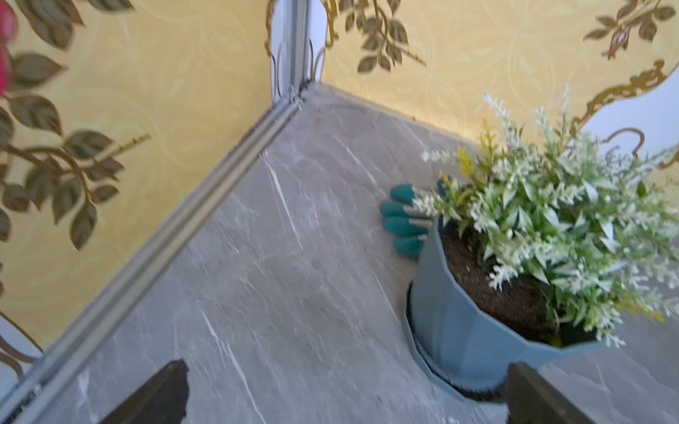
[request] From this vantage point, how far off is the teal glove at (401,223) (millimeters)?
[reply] 385
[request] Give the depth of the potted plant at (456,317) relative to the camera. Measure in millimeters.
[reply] 227
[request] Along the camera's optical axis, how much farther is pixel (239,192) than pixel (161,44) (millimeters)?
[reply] 91
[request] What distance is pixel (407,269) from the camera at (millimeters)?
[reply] 367
